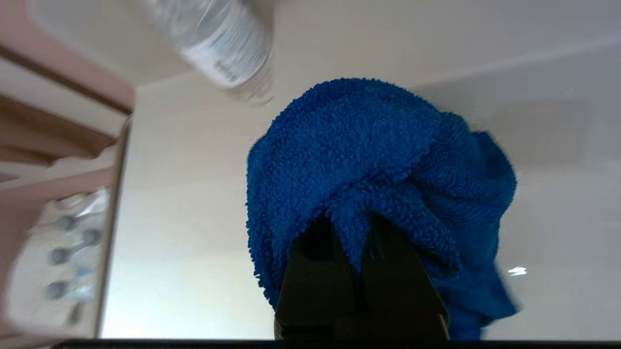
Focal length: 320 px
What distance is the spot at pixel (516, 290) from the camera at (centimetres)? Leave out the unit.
24.1
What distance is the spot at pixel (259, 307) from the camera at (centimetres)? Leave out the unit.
27.4
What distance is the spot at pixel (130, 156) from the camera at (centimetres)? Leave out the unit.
38.2
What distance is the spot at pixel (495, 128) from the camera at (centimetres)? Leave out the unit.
24.1
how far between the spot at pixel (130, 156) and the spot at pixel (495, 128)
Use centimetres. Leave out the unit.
39.1
